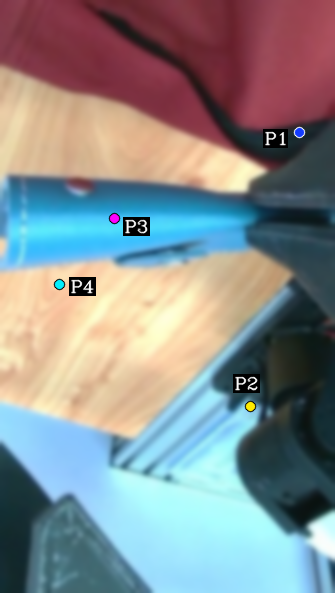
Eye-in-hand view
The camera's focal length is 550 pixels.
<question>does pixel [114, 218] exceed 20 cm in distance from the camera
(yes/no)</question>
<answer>No.</answer>
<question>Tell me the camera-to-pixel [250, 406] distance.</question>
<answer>57.0 cm.</answer>
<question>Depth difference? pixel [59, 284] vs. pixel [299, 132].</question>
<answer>18.8 cm.</answer>
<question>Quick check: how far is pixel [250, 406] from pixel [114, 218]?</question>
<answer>47.7 cm.</answer>
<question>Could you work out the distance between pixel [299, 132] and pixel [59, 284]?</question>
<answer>25.6 cm.</answer>
